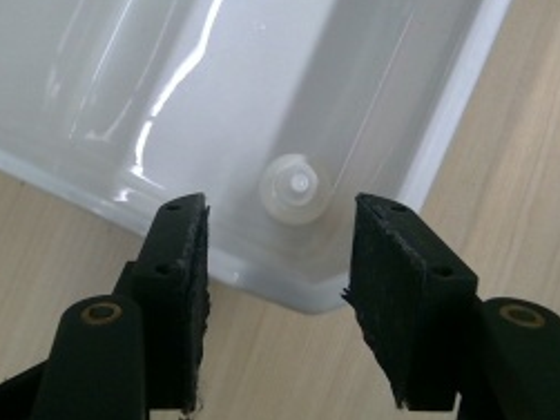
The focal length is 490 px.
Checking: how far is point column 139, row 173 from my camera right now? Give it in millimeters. It's 265 mm away.
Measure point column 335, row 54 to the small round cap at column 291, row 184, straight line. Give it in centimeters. My estimate is 7.7 cm.
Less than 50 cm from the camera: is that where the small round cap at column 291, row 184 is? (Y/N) Y
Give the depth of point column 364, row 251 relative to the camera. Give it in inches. It's roughly 3.9 in from the lens.
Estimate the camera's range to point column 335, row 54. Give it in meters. Roughly 0.269 m.
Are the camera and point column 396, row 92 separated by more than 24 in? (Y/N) N
